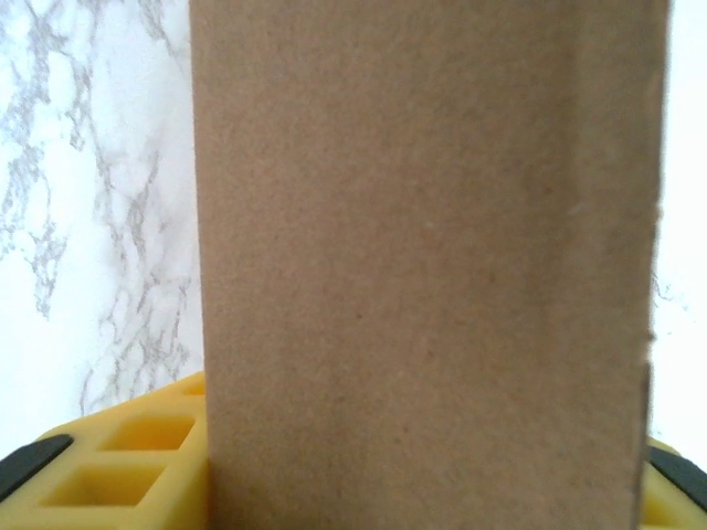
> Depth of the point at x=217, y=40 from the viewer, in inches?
2.2
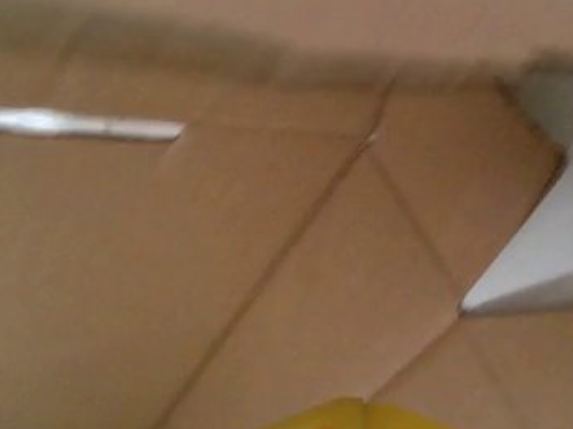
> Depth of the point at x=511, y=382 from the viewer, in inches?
5.3
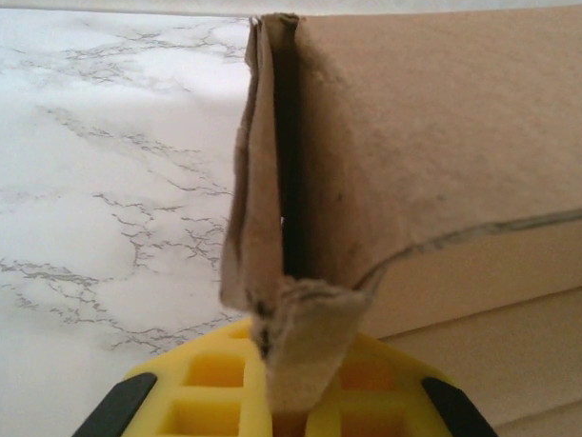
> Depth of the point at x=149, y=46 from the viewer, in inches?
11.3
